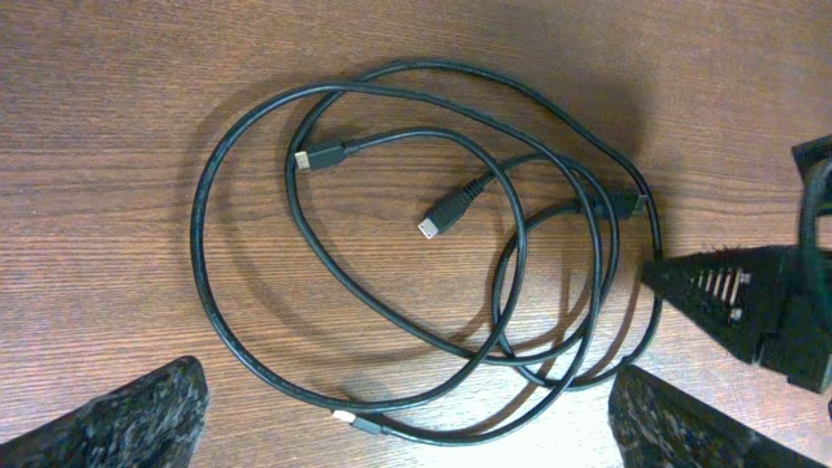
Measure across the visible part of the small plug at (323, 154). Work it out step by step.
True size ≈ 2.7 cm
Opposite edges: (295, 161), (344, 149)
Apparent size = √((344 − 295)² + (161 − 149)²) = 50 px
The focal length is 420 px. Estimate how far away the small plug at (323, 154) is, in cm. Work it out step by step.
Distance = focal length × true size / apparent size = 420 × 2.7 / 50 = 22.7 cm
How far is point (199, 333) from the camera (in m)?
0.211
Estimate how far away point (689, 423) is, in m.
0.071
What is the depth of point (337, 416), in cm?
23.2
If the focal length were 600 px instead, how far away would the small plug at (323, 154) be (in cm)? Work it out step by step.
Distance = focal length × true size / apparent size = 600 × 2.7 / 50 = 32.4 cm
